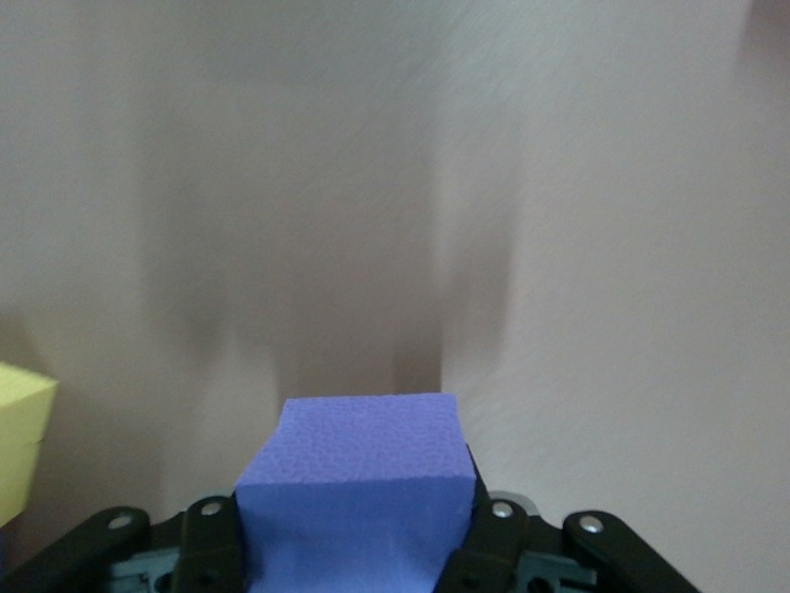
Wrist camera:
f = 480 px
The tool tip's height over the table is 1.4 in.
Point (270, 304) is 0.0 in above the table.
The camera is 7.4 in above the table.
